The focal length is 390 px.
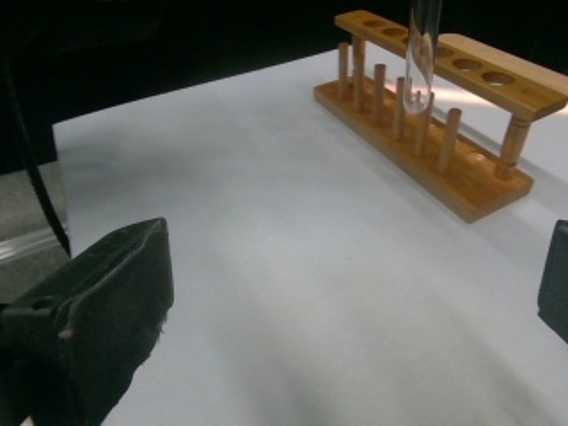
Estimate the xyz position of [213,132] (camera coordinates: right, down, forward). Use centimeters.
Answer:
(-7.3, -8.5, 41.3)

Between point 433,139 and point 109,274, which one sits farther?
point 433,139

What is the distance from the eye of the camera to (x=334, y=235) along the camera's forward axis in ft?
0.947

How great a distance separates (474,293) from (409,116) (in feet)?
0.648

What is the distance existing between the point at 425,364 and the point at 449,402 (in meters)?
0.022

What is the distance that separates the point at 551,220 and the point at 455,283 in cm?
10.2

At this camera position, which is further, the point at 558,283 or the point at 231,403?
the point at 231,403

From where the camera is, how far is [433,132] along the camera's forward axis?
0.349m

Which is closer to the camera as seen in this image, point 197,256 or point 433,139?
point 197,256

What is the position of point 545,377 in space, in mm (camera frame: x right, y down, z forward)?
(141, 89, 196)

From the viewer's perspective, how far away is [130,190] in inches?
13.95

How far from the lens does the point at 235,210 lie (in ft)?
1.050

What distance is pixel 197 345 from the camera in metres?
0.236

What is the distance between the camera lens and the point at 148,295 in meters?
0.083

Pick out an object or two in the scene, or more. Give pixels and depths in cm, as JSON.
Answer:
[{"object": "wooden test-tube rack", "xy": [449, 141], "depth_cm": 28.1}]

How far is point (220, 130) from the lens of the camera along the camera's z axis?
41.4 centimetres

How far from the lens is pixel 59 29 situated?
0.286m

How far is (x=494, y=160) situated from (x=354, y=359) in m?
0.207
